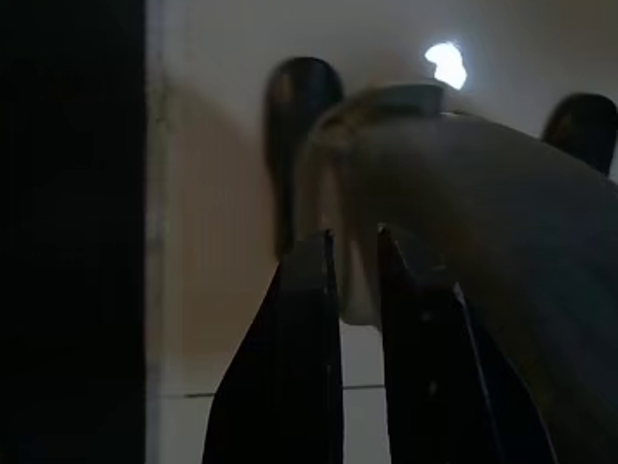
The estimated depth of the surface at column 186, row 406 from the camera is 668 mm.
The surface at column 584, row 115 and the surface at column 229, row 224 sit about 345 mm from each other.
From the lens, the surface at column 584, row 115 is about 656 mm away.
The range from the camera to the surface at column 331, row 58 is 610 mm.
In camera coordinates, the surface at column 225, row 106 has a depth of 610 mm.
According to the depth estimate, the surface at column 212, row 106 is 609 mm from the camera.
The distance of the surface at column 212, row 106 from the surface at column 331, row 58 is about 112 mm.
